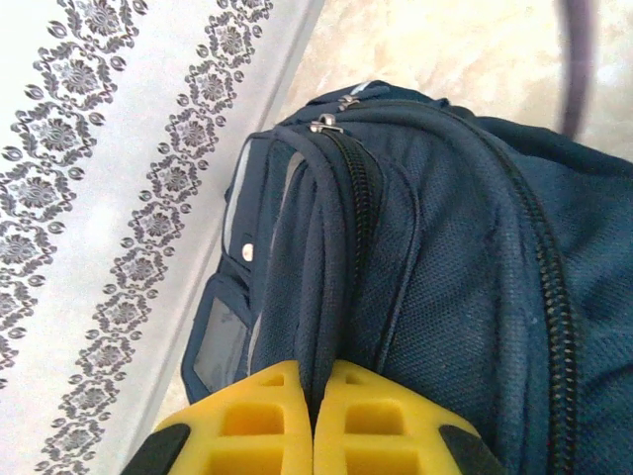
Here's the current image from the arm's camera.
is the spot at [541, 243] behind the spot at [349, 29] depth-wise
[A] Yes [B] No

B

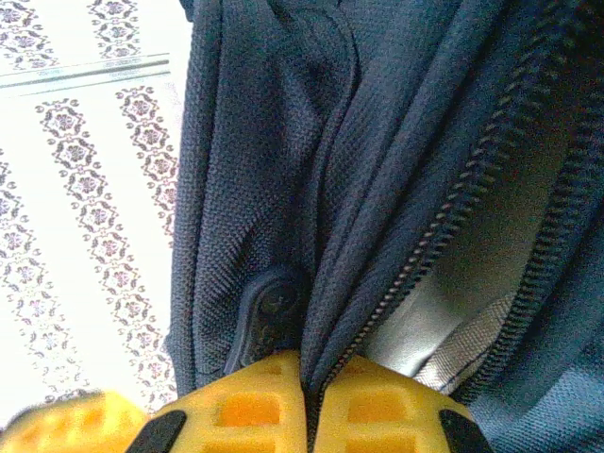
is the spot at [302, 141] behind the spot at [143, 176] depth-wise
[A] No [B] Yes

A

